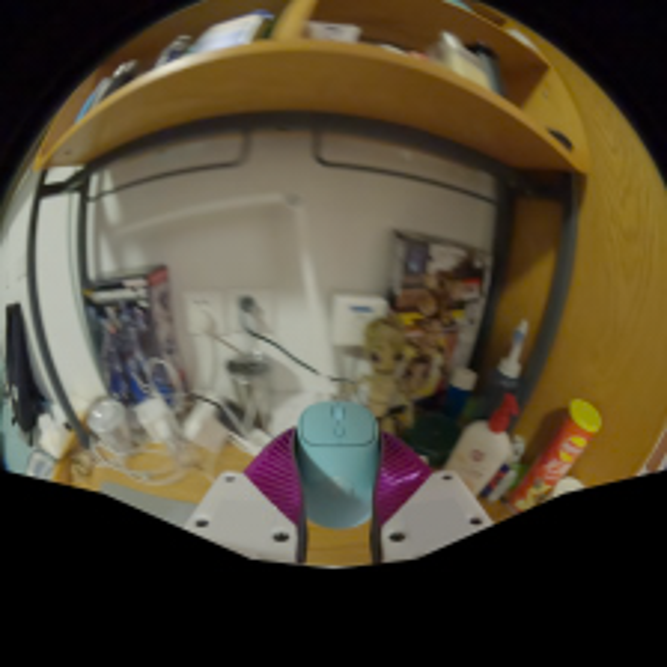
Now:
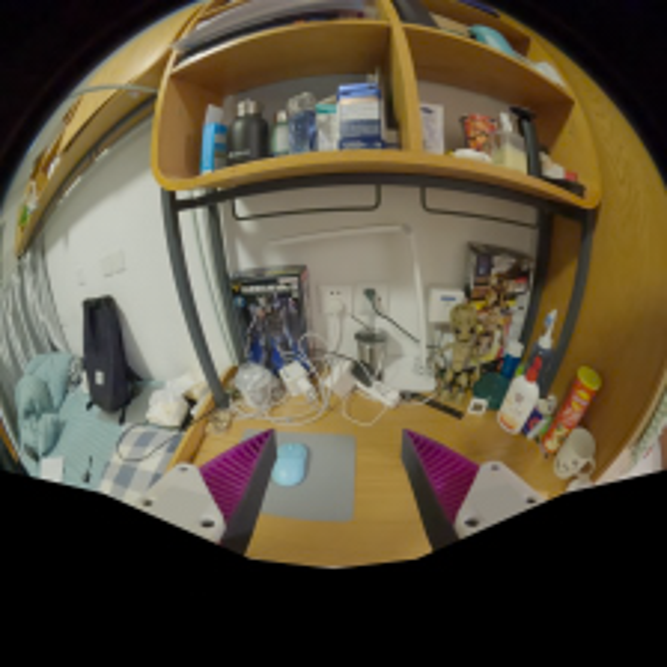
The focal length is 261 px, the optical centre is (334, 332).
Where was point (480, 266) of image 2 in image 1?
[412, 260]
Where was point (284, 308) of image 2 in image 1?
[133, 322]
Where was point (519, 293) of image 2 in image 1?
[470, 300]
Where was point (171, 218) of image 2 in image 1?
[32, 208]
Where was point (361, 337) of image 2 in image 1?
[235, 367]
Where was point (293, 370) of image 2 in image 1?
[151, 409]
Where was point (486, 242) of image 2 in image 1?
[420, 230]
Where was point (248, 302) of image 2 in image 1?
[99, 313]
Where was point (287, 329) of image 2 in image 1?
[140, 352]
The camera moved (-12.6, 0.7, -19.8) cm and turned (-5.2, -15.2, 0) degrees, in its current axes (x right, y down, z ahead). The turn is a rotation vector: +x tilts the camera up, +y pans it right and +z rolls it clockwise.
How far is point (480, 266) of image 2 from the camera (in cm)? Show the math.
In image 1: (412, 260)
Lens distortion: too large to triangulate
Depth by eye: about 53.2 cm
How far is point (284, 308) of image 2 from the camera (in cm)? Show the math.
In image 1: (133, 322)
Lens distortion: too large to triangulate
Depth by eye: about 63.1 cm
